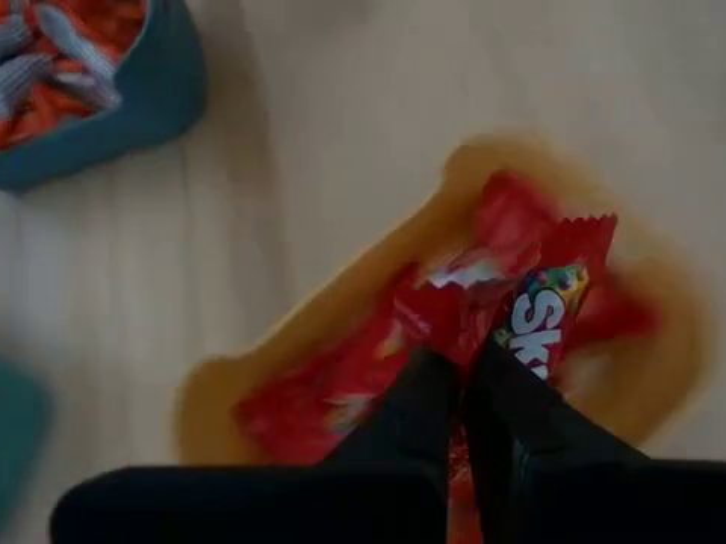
What is the true 3D distance from point (307, 29) to point (513, 118) in centimetres? Number only. -> 12.1
Determine the distance from point (675, 404) to point (430, 216). Use centimetres. Number only. -> 11.8
At what distance from the camera does point (40, 221) appear in centimetres? Number only. -> 27.0
Guess how far point (118, 251) is from the lens. Use centimetres. Number only. -> 25.2
Which sits in front relative to the camera, point (513, 118) or point (675, 404)? -> point (675, 404)
quick check: point (147, 452) or point (307, 29) closer to cam? -> point (147, 452)
Give the depth of point (430, 216) relative to the camera. Use centimetres. Number only. -> 20.4
